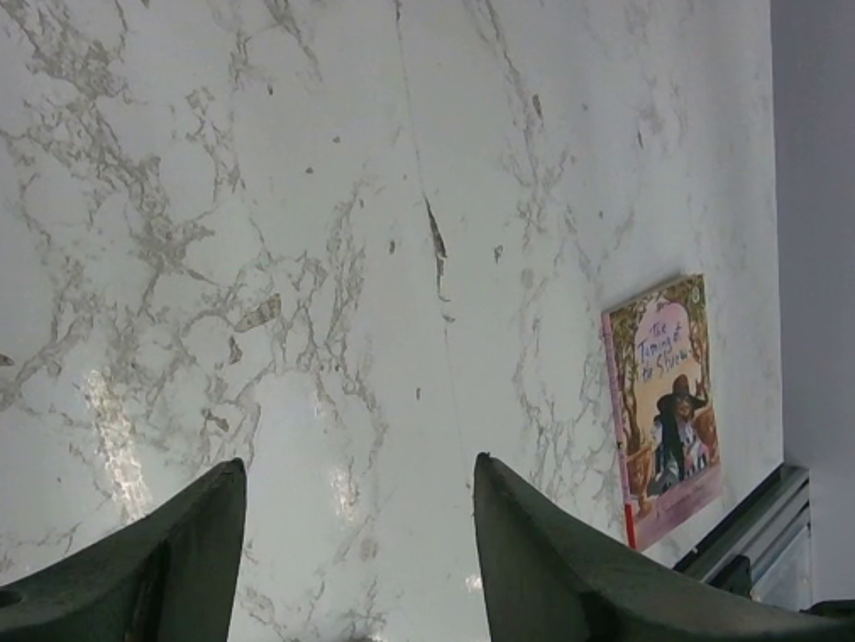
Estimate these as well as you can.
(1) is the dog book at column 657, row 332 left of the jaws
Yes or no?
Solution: No.
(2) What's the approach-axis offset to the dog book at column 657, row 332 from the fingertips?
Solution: 277 mm.
